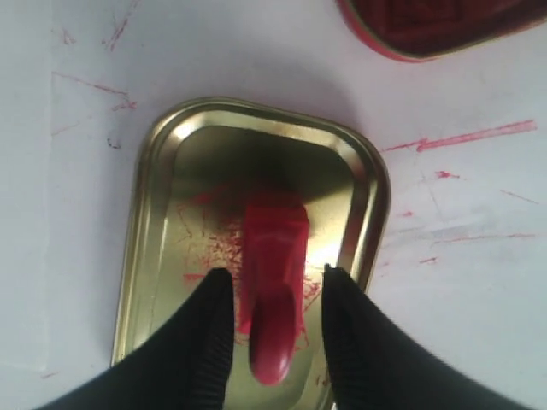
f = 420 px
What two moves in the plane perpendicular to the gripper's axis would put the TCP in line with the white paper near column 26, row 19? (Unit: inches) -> Left 3 in, up 3 in
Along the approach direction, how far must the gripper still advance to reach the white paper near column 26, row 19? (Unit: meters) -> 0.04 m
